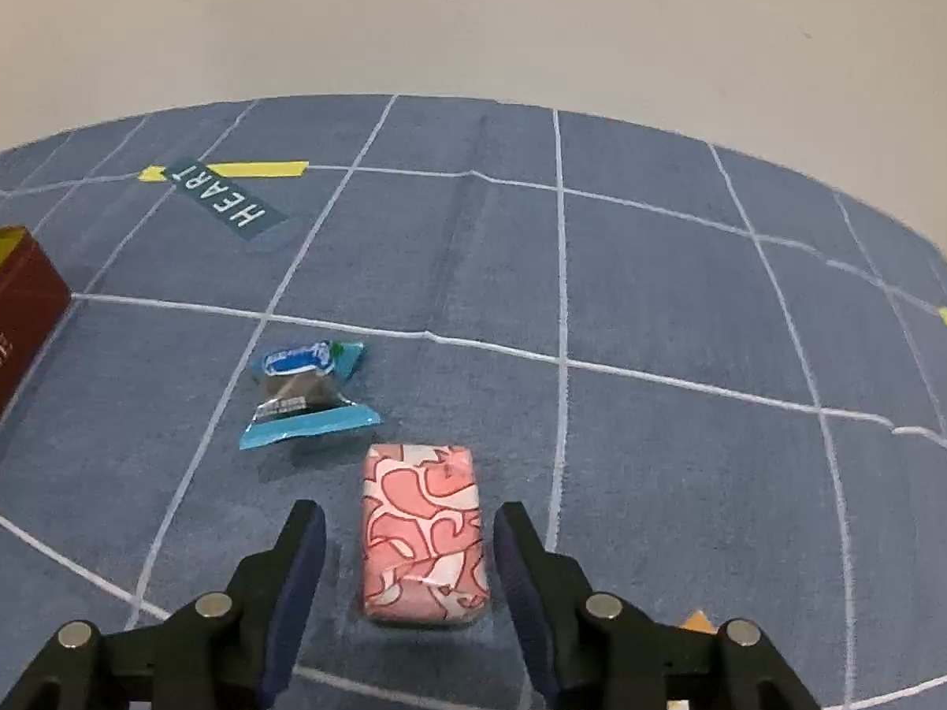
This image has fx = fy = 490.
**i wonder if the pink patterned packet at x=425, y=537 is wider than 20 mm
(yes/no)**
yes

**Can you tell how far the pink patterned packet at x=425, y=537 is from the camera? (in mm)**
120 mm

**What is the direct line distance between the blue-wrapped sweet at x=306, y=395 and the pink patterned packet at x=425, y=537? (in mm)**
58 mm

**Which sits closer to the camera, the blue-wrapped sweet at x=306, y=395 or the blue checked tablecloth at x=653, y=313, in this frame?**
the blue-wrapped sweet

